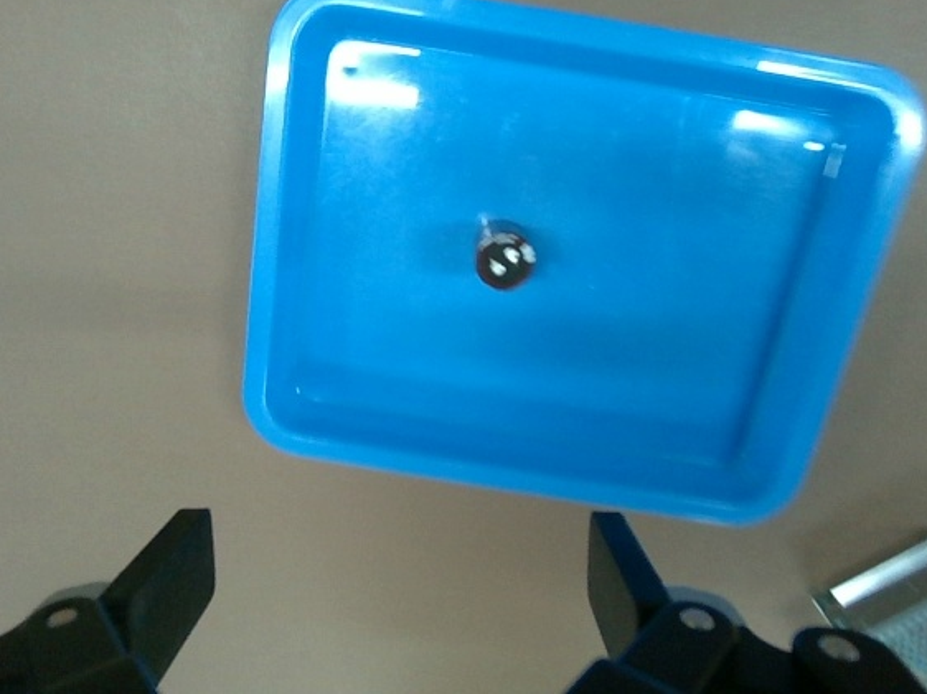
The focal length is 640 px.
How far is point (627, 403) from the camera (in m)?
0.397
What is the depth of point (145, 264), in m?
0.383
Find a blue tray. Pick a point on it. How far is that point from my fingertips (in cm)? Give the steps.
Where the fingertips would meet: at (400, 547), depth ≈ 16.4 cm
Blue tray: at (701, 190), depth ≈ 36.0 cm
Forward = object depth − fingertip depth = 36.0 − 16.4 = 19.6 cm
Right of the fingertips ≈ 15.8 cm
Down from the fingertips ≈ -12.7 cm
Distance = √(forward² + right² + down²) = √(19.6² + 15.8² + (-12.7)²) = 28.2 cm
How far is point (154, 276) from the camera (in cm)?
38.5
